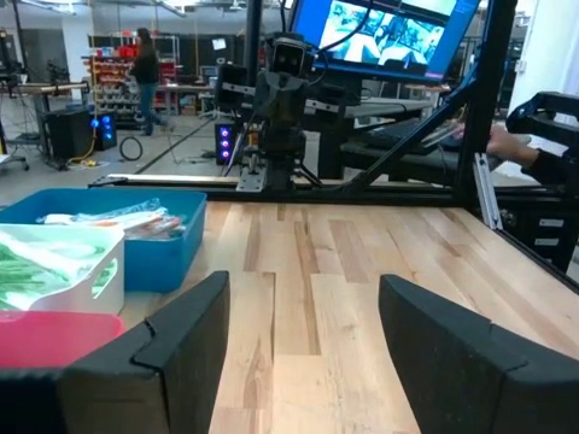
Q1. Compute the depth of point (405, 216) in camera coordinates.
Options: 811 millimeters | 505 millimeters
A1. 505 millimeters

Q2. What's the distance from my viewpoint to point (0, 171)?
Options: 2760 millimeters | 1440 millimeters | 5289 millimeters | 751 millimeters
A2. 2760 millimeters

Q3. Are the camera and point (341, 406) separated by more than 400 millimeters?
Options: No | Yes
A3. No

Q4. Depth of point (121, 276) from the viewer?
Options: 176 millimeters | 349 millimeters
A4. 349 millimeters

Q5. What's the distance to point (81, 247) from the camera position?
Options: 509 millimeters | 211 millimeters | 328 millimeters | 792 millimeters
A5. 328 millimeters

Q6. How far off is point (346, 277) from whoever took this picture?
Options: 84 millimeters | 383 millimeters | 819 millimeters | 179 millimeters
A6. 383 millimeters

Q7. Looking at this photo, what's the depth of point (303, 283)?
Options: 223 millimeters | 371 millimeters
A7. 371 millimeters

Q8. How far is point (341, 406) located from point (405, 216)?
Options: 302 millimeters | 713 millimeters | 464 millimeters
A8. 302 millimeters

